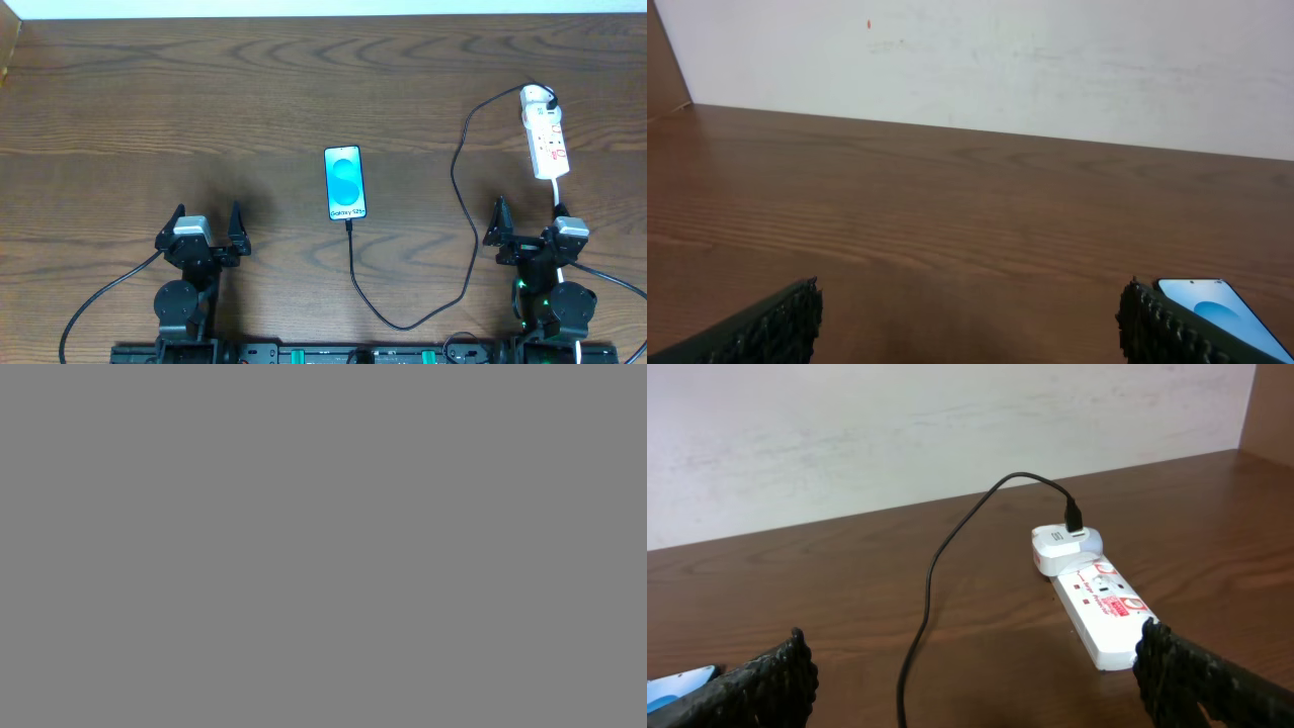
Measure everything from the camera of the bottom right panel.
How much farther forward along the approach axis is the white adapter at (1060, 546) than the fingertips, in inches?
9.0 in
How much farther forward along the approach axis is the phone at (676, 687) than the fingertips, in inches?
6.1 in
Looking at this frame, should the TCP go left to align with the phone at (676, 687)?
yes
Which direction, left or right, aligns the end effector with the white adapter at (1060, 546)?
right
